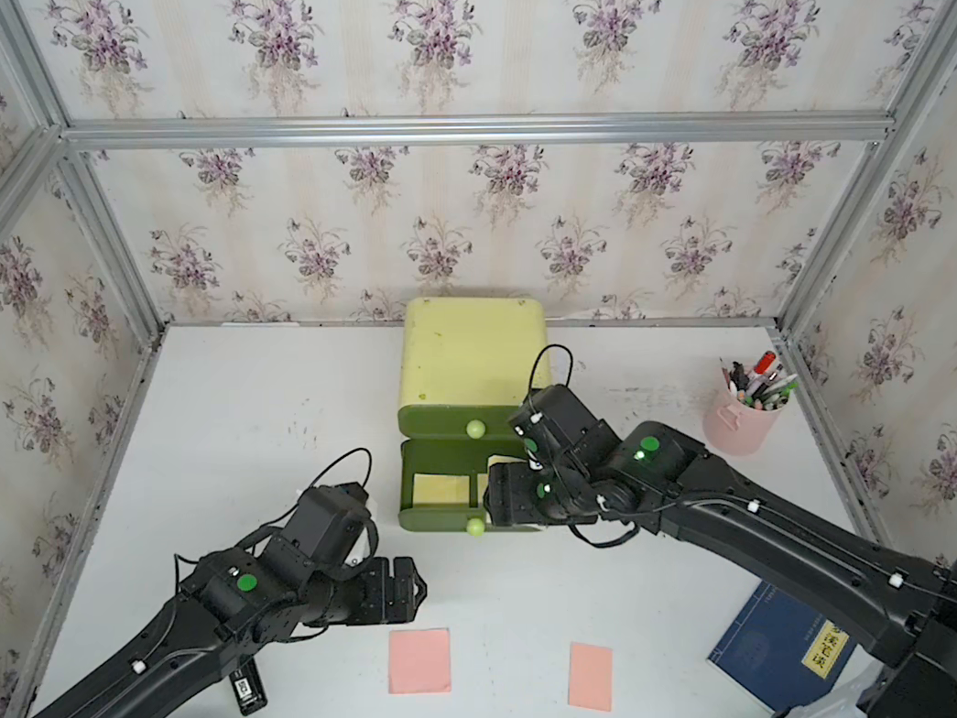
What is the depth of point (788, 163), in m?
1.041
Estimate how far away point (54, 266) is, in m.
0.981
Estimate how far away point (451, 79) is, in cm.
94.3
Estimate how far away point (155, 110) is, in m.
0.956
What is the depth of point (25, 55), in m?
0.859
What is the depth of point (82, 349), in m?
1.062
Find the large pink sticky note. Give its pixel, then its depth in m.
(419, 662), 0.847 m
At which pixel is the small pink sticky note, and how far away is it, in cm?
(589, 664), 85.4 cm
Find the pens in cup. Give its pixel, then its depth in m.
(765, 385), 1.015 m
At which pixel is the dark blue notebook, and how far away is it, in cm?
(764, 650), 84.7 cm
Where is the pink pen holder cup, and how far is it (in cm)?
(731, 426), 99.8 cm
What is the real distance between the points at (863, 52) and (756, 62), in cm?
14.3
